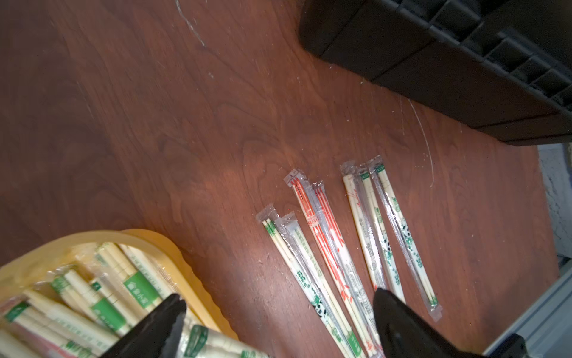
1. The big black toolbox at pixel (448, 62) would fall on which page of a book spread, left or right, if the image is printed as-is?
Right
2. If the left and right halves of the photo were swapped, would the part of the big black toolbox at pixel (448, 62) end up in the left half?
Yes
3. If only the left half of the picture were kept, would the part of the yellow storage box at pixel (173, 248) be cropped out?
No
